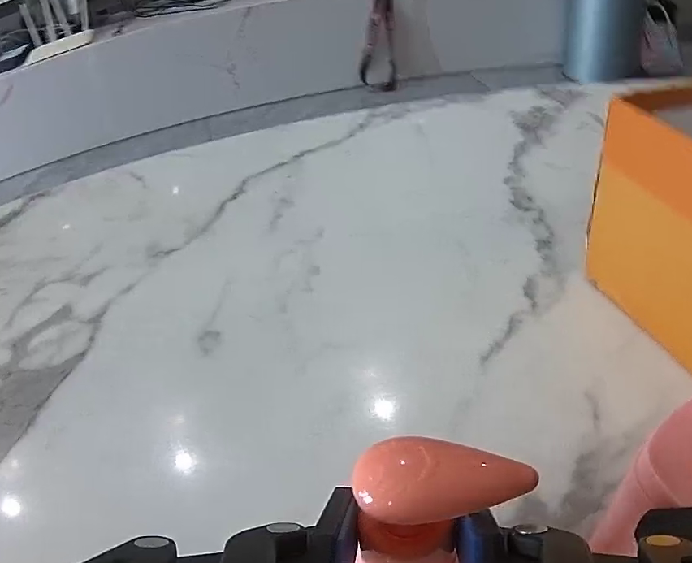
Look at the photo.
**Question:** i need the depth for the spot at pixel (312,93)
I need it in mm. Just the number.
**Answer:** 1745

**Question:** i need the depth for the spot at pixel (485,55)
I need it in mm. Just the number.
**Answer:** 1781

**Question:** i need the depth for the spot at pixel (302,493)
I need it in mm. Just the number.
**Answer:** 256

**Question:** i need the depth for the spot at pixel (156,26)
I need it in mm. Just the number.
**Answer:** 1515

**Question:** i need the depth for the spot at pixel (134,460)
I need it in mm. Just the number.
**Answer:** 281

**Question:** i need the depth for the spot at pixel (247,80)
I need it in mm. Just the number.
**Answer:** 1674

